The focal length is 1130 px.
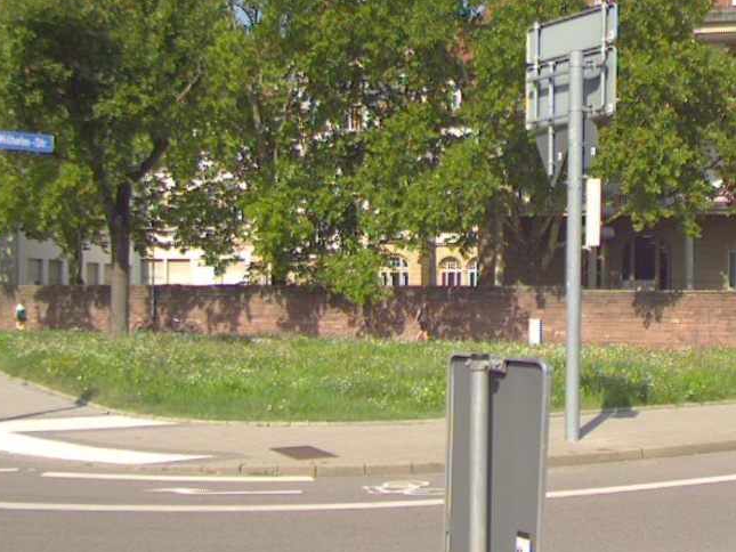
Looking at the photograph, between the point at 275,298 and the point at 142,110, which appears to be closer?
the point at 142,110

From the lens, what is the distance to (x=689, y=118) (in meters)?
41.0

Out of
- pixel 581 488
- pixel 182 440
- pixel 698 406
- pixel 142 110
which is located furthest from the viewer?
pixel 142 110

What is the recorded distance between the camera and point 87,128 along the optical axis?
28048mm

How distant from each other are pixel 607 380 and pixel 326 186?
27.5 metres

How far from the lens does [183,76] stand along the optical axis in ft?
101

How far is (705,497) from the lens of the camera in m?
9.80

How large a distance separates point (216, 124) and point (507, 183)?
11.6m

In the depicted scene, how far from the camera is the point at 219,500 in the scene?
945cm

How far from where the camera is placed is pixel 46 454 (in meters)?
12.0

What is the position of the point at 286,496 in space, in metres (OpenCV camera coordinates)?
(-0.68, 1.82, 9.73)

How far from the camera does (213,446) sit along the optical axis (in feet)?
41.2

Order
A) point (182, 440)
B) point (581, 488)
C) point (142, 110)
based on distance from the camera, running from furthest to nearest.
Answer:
1. point (142, 110)
2. point (182, 440)
3. point (581, 488)

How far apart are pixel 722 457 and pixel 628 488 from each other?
278cm

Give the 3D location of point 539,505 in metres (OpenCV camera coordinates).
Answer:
(1.43, 1.83, 9.24)

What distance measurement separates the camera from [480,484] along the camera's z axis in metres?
10.6

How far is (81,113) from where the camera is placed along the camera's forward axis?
90.6 feet

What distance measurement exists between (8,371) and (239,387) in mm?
5824

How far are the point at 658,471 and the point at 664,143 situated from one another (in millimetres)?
27535

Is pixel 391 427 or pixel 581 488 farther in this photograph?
pixel 391 427

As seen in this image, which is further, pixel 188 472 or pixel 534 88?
pixel 534 88

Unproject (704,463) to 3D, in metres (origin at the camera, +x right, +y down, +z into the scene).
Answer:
(3.69, 1.98, 12.11)

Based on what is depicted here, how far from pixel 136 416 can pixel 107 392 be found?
1.47 meters
